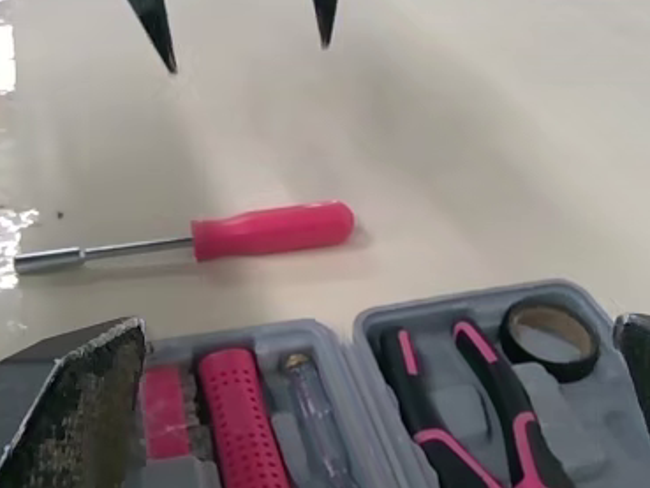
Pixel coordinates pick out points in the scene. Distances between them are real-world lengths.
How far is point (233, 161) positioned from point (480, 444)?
0.245m

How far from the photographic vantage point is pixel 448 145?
0.466 metres

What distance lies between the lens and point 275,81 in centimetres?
52.0

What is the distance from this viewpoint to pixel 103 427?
8.1 cm

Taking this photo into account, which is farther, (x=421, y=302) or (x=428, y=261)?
(x=428, y=261)

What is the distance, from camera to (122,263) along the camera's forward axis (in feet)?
1.157

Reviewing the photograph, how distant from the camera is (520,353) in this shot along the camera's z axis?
0.964 ft

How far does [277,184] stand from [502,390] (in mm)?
198

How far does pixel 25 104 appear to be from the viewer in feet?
1.575

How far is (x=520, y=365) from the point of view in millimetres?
288

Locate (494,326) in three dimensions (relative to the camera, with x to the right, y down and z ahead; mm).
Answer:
(77, 38, 311)

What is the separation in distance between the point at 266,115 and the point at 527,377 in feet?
0.899

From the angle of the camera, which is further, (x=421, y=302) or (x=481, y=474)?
(x=421, y=302)

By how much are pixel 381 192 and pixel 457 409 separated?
0.574 feet

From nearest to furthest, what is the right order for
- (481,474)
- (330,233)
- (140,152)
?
(481,474) → (330,233) → (140,152)

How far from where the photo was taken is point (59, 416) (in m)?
0.069

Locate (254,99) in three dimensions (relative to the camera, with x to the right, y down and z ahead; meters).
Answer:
(-0.051, -0.102, 0.498)

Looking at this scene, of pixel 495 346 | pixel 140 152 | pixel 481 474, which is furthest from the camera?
pixel 140 152

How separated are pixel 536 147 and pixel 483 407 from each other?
0.839 feet

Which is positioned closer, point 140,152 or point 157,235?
point 157,235

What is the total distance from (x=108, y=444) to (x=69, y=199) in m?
0.338

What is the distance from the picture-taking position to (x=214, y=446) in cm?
25.0

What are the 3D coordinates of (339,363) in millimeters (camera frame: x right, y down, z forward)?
(5, 49, 279)
